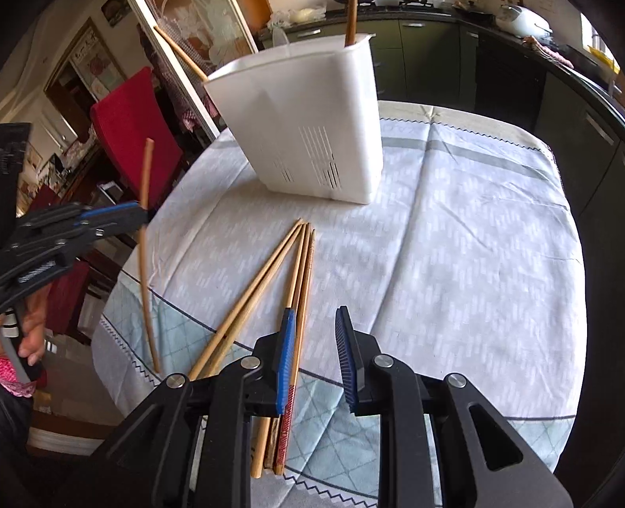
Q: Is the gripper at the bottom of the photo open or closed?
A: The gripper is open, with a gap between its two jaws.
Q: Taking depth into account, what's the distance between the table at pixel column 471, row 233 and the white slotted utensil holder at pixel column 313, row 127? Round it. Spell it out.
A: seventeen centimetres
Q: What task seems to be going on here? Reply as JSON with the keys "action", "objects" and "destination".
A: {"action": "picking up and putting away", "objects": "chopsticks", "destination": "white container"}
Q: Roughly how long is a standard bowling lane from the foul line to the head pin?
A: About 60 feet (18 metres)
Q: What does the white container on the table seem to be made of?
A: White plastic
